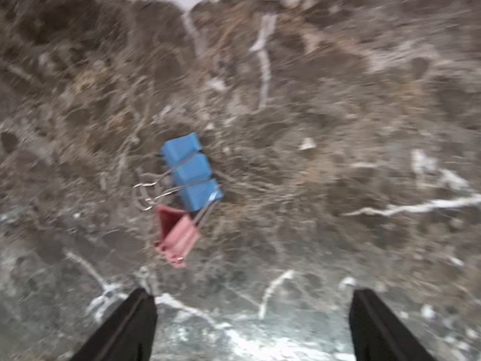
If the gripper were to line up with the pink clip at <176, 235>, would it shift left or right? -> Left, that's it.
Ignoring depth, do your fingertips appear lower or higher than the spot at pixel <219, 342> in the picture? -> The fingertips are higher in the picture.
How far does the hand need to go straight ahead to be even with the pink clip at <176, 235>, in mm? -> Looks like 78 millimetres.
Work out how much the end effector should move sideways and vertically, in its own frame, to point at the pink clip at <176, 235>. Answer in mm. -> It's 48 millimetres to the left and 48 millimetres down.
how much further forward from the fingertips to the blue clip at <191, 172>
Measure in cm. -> Estimated 11.9 centimetres.
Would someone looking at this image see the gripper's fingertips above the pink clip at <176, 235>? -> No.
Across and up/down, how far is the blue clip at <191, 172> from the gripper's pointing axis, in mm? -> To line the gripper up with the blue clip at <191, 172> in its own frame, it should move 45 millimetres to the left and 30 millimetres down.
